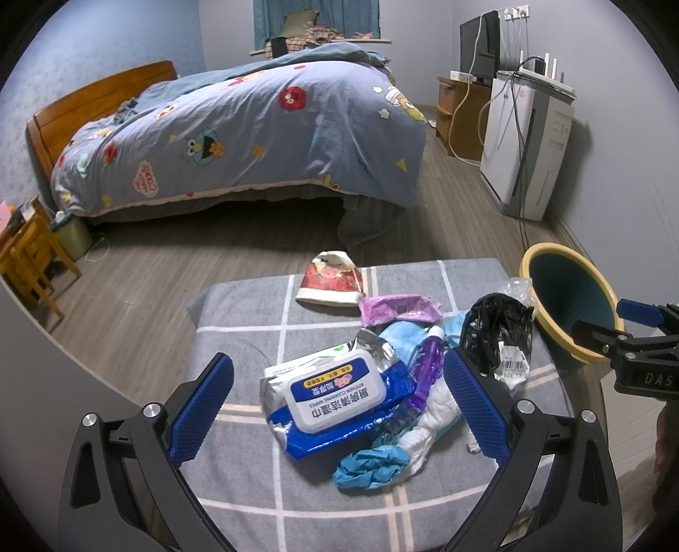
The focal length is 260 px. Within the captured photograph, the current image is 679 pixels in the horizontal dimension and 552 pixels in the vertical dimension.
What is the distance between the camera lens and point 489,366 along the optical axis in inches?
9.51

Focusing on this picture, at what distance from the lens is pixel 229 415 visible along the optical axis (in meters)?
0.272

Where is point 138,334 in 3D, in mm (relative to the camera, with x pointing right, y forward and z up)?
(-620, 616, -166)

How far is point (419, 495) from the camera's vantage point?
19.8 cm

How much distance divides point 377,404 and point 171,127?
0.972 metres

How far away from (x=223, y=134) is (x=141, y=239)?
0.713m

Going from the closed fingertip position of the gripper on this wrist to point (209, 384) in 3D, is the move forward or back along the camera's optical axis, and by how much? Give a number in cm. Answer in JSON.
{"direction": "back", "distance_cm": 4.7}

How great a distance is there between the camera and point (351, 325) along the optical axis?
0.359 m

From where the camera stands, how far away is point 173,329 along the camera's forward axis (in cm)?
63.2

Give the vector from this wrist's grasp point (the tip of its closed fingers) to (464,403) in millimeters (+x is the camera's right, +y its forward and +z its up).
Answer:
(49, -45, -13)

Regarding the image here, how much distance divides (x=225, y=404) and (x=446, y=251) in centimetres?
75.4

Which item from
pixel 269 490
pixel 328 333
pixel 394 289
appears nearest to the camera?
pixel 269 490

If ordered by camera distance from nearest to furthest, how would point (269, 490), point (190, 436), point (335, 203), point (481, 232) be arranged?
1. point (190, 436)
2. point (269, 490)
3. point (481, 232)
4. point (335, 203)

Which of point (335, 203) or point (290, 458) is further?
point (335, 203)

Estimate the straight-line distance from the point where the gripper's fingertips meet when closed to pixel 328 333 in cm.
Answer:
22.5

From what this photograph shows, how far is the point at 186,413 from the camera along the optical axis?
0.066 m

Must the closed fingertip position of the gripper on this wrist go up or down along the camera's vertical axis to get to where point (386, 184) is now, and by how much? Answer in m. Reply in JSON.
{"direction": "up", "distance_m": 0.289}

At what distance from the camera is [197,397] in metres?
0.075

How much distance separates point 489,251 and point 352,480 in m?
0.837

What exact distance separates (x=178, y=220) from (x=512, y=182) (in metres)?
1.470

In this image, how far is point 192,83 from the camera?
96.2 cm

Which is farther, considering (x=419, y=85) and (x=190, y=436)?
(x=419, y=85)

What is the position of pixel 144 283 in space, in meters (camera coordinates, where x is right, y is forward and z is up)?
(-0.720, 0.766, -0.012)

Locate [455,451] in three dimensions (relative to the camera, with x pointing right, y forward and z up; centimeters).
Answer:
(13.1, 22.8, -19.2)

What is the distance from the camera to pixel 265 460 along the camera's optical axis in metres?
0.235

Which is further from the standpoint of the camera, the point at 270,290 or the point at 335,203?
the point at 335,203

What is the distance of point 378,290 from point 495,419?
1.100 feet
